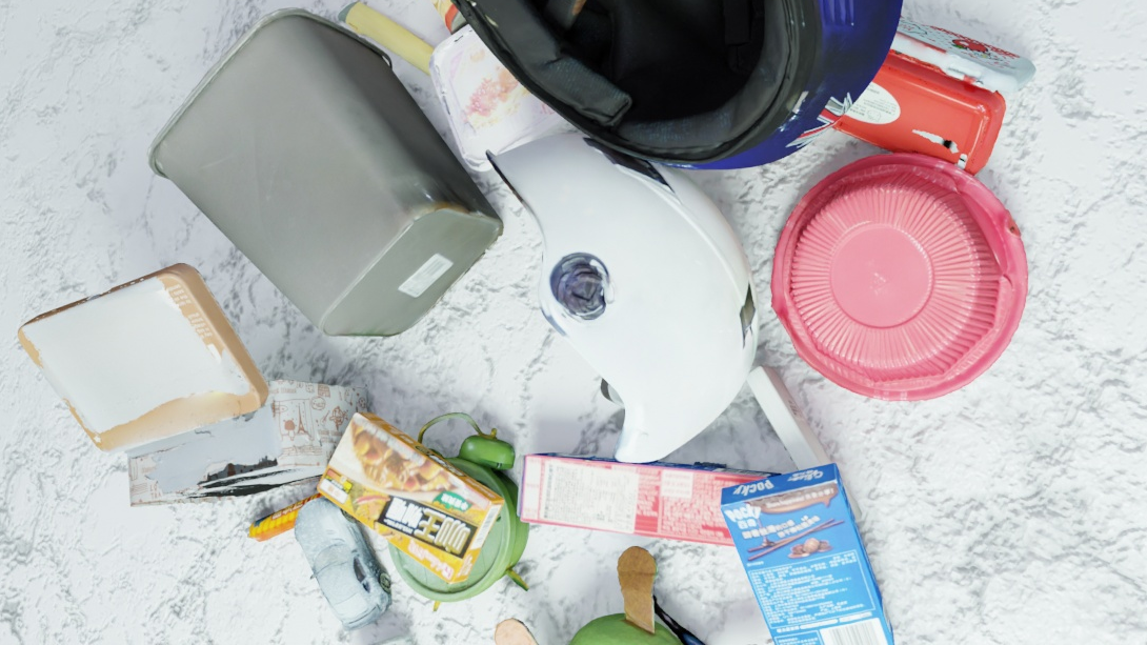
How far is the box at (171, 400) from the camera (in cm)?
82.1
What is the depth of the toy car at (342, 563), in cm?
85.7
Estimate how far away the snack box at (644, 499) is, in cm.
76.9
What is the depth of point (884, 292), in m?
0.685
